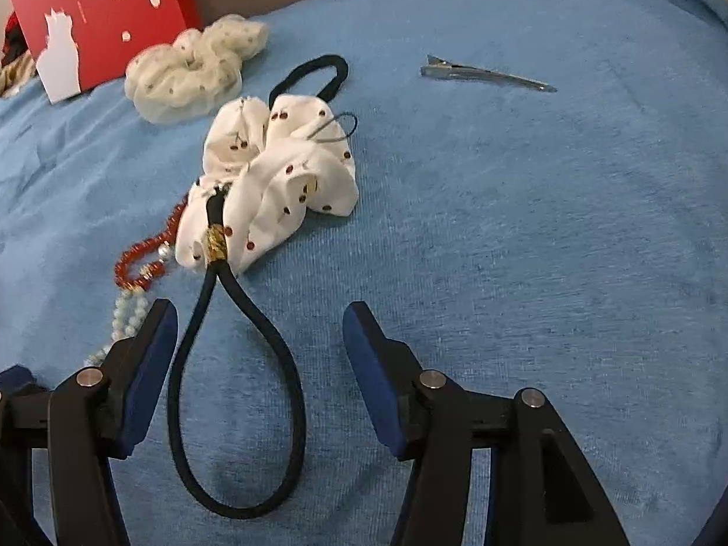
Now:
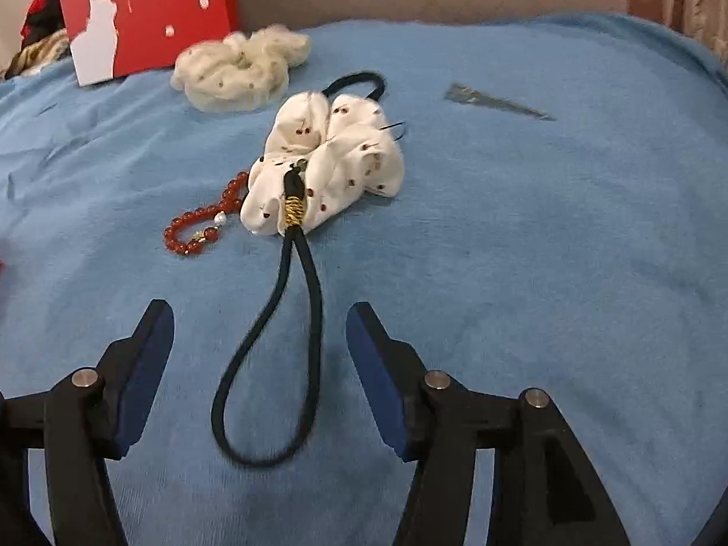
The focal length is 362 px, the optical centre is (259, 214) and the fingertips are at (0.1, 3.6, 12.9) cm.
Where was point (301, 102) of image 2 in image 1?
[234, 112]
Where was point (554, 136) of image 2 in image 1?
[554, 112]
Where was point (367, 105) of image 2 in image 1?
[314, 104]
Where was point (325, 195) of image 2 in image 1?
[253, 230]
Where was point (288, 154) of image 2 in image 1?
[225, 174]
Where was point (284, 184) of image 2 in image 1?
[207, 220]
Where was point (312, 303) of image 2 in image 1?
[269, 340]
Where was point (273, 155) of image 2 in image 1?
[210, 177]
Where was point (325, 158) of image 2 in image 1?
[244, 188]
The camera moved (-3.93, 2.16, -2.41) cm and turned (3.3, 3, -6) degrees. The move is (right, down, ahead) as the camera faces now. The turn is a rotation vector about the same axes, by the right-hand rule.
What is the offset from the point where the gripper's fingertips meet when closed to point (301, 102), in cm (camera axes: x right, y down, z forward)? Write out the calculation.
Same point in image 1: (234, 112)
Lens distortion: small
With the camera's turn undone = (234, 112) rotated by (-3.3, -3, 6) degrees = (225, 131)
Disparity in x = 225 - 301 = -76 px
Pixels from centre = 225 - 259 = -34 px
Depth = (focal length * move right - pixels from centre * move ahead) / disparity = (362 * (-3.93) - (-34) * (-2.41)) / (-76) = (-1422.66 - 81.94) / (-76) = -1504.6 / (-76) = 19.8 cm
Right of the camera ≈ 2.4 cm
Down from the camera ≈ -6.3 cm
From the fingertips = (right, down, depth) - fingertips = (2.4, -6.3, 19.8) - (0.1, 3.6, 12.9) = (2.3, -9.9, 6.9) cm
Is that point where the fingertips would close? no
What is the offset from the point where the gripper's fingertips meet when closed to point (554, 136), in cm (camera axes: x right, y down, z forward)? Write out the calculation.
Same point in image 1: (554, 112)
Lens distortion: too large to triangulate
Depth ≈ 17.7 cm
Right of the camera ≈ 19.8 cm
Down from the camera ≈ -5.2 cm
From the fingertips = (right, down, depth) - fingertips = (19.8, -5.2, 17.7) - (0.1, 3.6, 12.9) = (19.7, -8.8, 4.8) cm
Is that point where the fingertips would close? no
